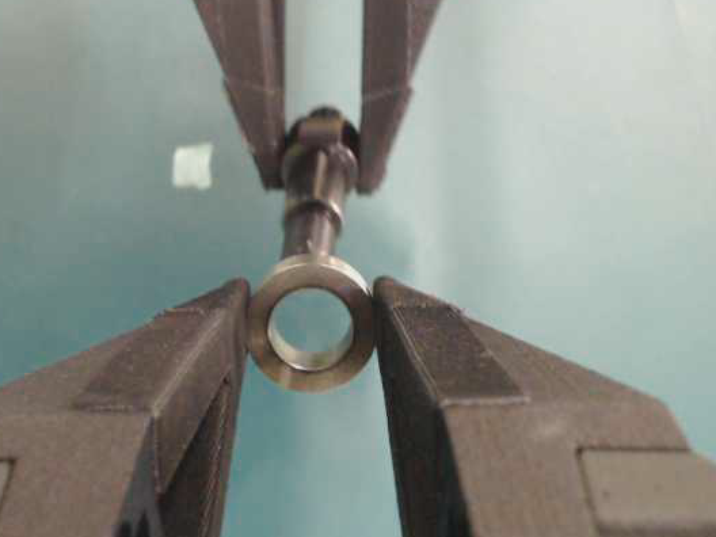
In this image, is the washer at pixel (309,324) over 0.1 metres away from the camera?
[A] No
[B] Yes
B
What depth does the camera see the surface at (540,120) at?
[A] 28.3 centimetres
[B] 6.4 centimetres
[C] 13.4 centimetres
A
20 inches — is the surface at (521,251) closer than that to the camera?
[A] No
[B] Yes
B
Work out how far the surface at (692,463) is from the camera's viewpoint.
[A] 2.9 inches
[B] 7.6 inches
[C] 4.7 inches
A
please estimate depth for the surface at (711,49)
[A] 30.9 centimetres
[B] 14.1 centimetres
A
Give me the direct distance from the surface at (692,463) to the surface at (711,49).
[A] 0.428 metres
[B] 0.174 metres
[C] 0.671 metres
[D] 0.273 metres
D
